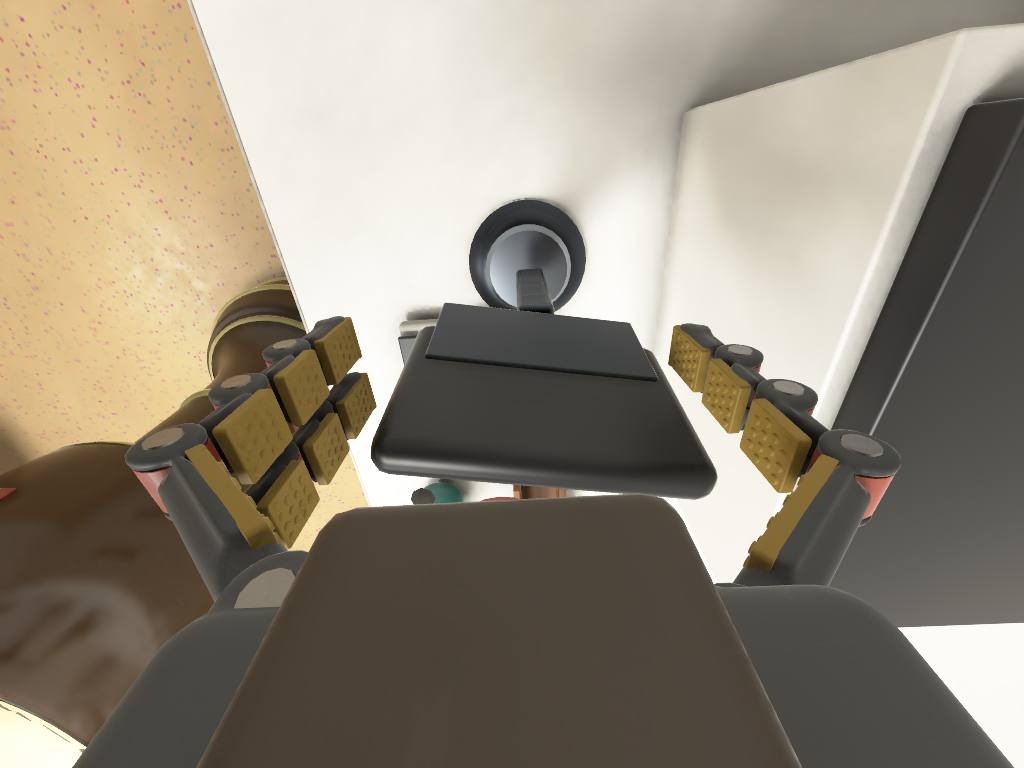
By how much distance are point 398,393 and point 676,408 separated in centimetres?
11.8

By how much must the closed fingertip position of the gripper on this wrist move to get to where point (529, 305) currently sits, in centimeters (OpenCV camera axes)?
(0.9, -3.3, 5.9)

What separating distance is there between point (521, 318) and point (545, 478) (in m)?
0.105

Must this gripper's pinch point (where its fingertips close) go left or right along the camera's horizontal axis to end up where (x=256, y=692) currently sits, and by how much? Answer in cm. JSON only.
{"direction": "left", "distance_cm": 1.6}

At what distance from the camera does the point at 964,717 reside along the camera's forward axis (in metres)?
0.036

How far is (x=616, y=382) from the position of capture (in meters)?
0.178

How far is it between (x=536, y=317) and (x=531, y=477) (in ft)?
0.354

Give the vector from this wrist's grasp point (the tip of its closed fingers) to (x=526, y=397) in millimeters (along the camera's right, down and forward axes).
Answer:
(4, 19, -7)

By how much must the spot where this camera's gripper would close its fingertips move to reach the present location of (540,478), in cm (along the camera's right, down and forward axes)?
(0.9, 4.7, -3.1)

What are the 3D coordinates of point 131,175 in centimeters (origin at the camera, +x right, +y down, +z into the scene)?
(-106.2, -58.2, 107.7)

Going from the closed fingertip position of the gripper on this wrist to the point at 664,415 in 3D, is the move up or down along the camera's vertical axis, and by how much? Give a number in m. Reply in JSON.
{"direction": "down", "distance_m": 0.027}

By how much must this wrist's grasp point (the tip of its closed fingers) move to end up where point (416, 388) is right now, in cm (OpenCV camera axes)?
(-4.1, 1.5, -1.1)

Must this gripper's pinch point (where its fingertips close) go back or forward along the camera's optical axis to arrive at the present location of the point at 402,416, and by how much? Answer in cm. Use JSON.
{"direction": "back", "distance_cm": 2.5}

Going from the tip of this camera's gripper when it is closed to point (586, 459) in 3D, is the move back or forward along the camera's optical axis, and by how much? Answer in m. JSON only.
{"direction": "back", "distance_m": 0.030}

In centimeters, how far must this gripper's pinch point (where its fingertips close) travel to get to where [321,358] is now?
7.6

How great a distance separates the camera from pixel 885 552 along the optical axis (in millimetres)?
208

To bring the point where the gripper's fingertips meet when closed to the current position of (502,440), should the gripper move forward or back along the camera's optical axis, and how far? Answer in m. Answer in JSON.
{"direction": "back", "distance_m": 0.029}

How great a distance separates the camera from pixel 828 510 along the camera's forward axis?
7.6cm

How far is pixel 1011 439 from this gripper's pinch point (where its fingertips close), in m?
0.222

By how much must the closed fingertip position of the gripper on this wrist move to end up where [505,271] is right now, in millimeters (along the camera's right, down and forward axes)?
(-7, -85, 170)
